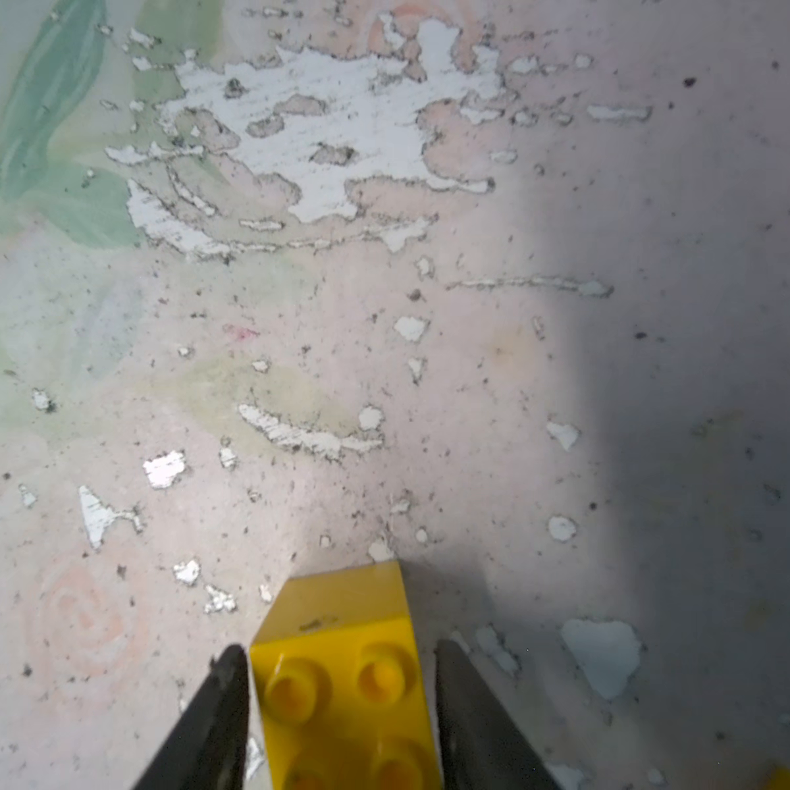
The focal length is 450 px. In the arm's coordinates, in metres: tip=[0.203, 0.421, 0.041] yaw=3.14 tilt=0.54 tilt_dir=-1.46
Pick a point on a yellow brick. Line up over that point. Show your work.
Yellow brick: at (342, 677)
Where the gripper would land: (332, 663)
Error right in the picture ≈ 0.003 m
Error up in the picture ≈ 0.004 m
Picture right, in the arm's axes = (cos(yaw), sin(yaw)) = (cos(3.14), sin(3.14)) = (-1.000, 0.002)
Picture up, in the arm's axes = (-sin(yaw), cos(yaw)) = (-0.002, -1.000)
Move = error right · picture right + error up · picture up = 0.003 · (-1.000, 0.002) + 0.004 · (-0.002, -1.000) = (-0.003, -0.004) m
New position = tip + move = (0.203, 0.421) + (-0.003, -0.004) = (0.200, 0.417) m
Distance to move = √((-0.003)² + (-0.004)²) = 0.005 m
Lined up to begin with (within 0.02 m)? 0.005 < 0.02, so yes
